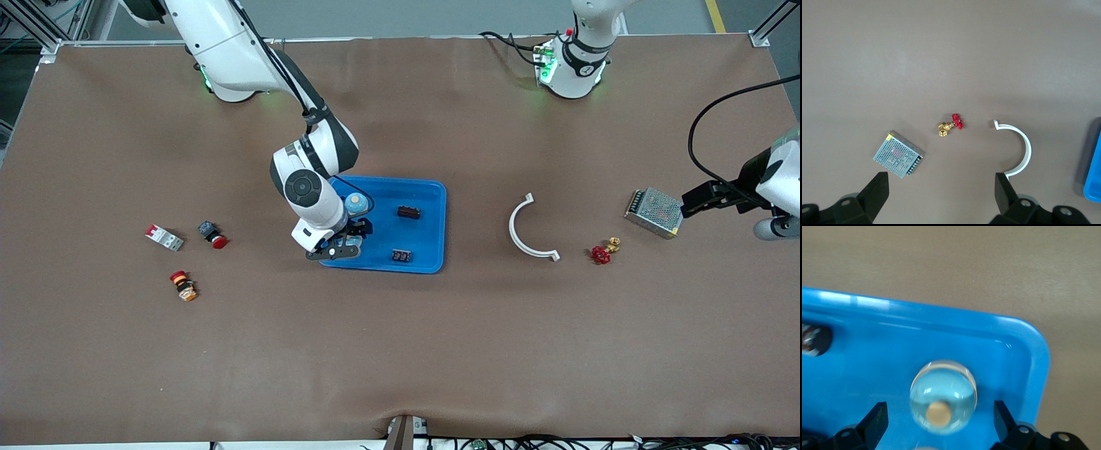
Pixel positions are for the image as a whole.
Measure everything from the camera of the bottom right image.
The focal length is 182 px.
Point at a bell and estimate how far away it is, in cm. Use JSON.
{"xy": [944, 396], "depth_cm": 14.7}
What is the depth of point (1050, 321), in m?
0.164
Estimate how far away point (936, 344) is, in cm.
17.4
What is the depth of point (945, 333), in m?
0.171
